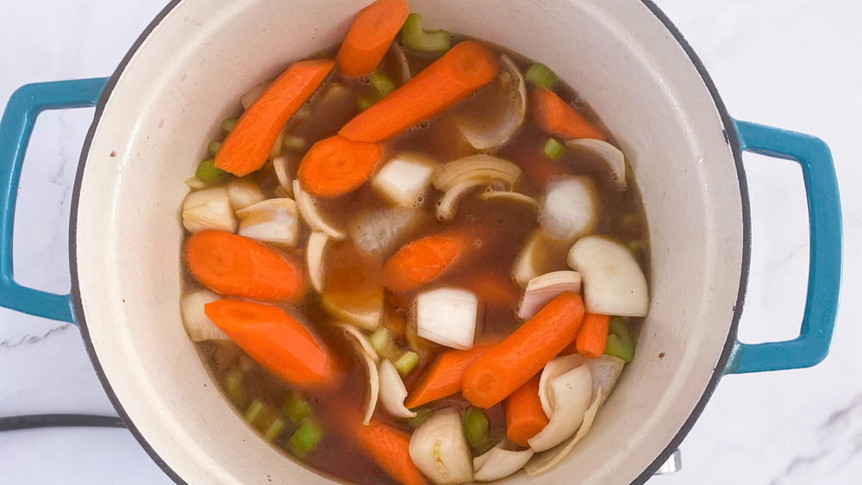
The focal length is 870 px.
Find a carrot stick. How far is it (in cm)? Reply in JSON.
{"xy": [426, 94], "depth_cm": 34.8}
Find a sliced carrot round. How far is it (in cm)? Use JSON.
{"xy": [338, 165], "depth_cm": 34.9}
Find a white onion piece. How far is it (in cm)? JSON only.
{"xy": [509, 116], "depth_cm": 36.1}
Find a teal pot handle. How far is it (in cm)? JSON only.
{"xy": [817, 257], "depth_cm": 29.6}
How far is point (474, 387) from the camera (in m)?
0.334
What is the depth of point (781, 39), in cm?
39.8
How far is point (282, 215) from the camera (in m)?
0.348
